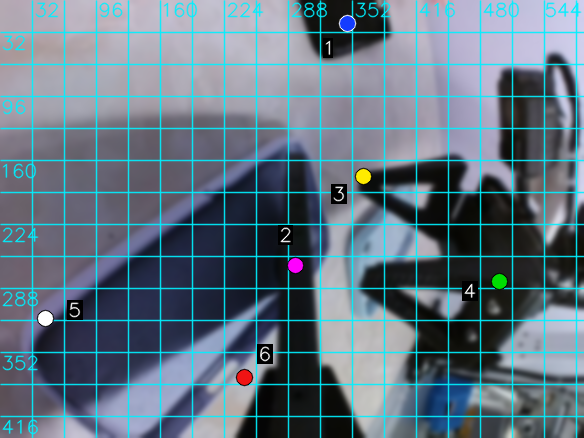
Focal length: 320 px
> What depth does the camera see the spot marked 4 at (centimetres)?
11.6
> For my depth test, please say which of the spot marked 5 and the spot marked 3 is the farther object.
spot marked 3
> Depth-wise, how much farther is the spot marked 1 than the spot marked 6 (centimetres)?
6.0
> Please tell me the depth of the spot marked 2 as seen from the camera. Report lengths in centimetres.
8.5
